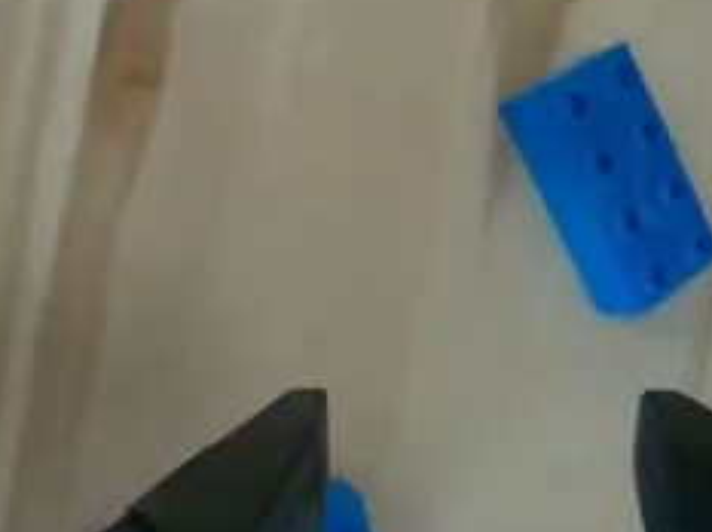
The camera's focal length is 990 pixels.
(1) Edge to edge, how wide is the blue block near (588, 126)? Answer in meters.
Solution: About 0.035 m.
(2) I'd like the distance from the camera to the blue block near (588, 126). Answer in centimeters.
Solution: About 24.4 cm.
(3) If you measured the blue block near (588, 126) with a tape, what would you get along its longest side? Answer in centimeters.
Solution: About 6.2 cm.
